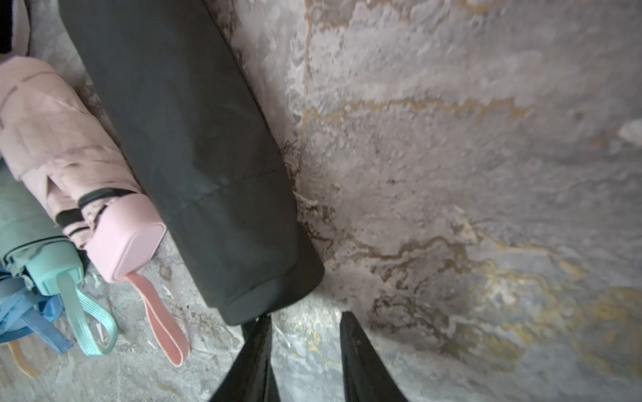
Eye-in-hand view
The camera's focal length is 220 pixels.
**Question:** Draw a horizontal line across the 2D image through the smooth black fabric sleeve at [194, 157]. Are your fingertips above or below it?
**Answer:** In the 2D image, the fingertips are below the smooth black fabric sleeve at [194, 157].

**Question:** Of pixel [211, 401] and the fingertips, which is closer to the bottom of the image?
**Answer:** Pixel [211, 401] is nearer the bottom of the image than the fingertips.

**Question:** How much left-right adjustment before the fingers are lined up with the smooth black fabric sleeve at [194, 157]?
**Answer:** From here, 4.5 cm to the left.

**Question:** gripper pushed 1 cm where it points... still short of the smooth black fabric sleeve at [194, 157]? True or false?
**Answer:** True

